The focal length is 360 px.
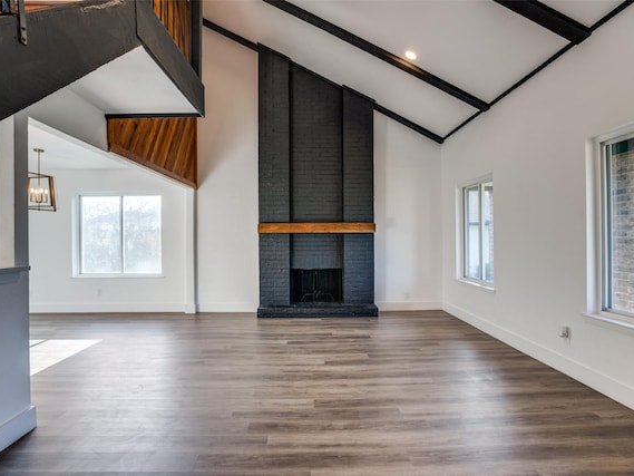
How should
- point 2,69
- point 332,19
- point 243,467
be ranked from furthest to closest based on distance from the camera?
1. point 332,19
2. point 243,467
3. point 2,69

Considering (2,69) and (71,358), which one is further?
(71,358)

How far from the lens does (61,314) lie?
5835 millimetres

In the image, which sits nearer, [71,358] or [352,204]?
[71,358]

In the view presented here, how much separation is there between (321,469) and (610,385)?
2.30 m

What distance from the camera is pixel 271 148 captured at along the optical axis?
579 centimetres

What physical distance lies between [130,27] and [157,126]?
2.59 meters

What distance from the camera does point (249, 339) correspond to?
4.34m

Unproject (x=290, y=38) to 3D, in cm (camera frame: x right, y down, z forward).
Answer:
(-39, -288, 521)

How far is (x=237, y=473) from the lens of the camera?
74.5 inches

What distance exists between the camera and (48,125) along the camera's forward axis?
2.58m

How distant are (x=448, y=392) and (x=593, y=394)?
1088 millimetres

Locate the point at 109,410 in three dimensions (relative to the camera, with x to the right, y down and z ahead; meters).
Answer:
(-1.47, 1.23, 2.56)

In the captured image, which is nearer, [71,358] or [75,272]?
[71,358]

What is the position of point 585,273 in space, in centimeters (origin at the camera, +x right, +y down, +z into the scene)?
(218, 29, 294)

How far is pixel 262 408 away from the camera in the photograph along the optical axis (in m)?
2.57

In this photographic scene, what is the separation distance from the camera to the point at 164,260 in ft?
19.9

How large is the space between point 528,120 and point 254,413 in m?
3.67

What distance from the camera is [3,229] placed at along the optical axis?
2.19 m

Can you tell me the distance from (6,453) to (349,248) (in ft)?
15.0

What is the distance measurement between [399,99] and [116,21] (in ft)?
14.4

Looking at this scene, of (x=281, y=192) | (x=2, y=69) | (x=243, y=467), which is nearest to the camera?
(x=2, y=69)

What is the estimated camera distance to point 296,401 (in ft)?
8.76
